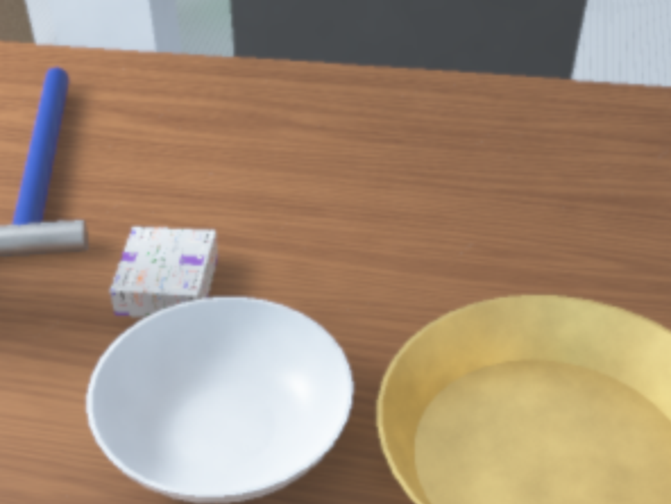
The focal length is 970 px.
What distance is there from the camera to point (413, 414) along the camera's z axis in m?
0.69

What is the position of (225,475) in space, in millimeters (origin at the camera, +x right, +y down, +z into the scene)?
(-75, 154, 652)

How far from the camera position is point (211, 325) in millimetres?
732

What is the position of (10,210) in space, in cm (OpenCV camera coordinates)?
(-30.5, -4.0, 89.0)

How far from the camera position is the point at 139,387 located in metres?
0.70

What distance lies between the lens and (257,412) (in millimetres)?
697

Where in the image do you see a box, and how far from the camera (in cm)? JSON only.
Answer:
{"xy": [164, 271], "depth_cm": 78.0}

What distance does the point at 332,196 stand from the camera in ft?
2.96

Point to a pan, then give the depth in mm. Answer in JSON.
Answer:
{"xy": [551, 471], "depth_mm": 660}

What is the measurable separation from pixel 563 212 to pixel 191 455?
40.8 cm

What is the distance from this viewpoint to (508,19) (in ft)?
6.43

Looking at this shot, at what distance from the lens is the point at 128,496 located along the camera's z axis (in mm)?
643

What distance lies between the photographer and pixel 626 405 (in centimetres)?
70.6
